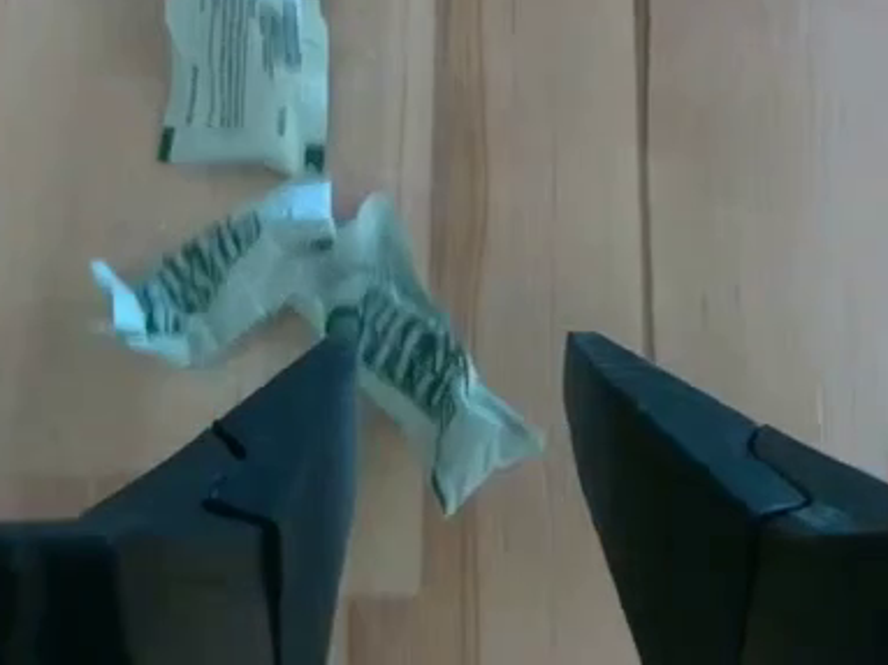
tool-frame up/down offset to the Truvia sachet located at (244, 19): 45 millimetres up
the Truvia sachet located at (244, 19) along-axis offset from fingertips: 52 millimetres
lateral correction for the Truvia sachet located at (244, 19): Left
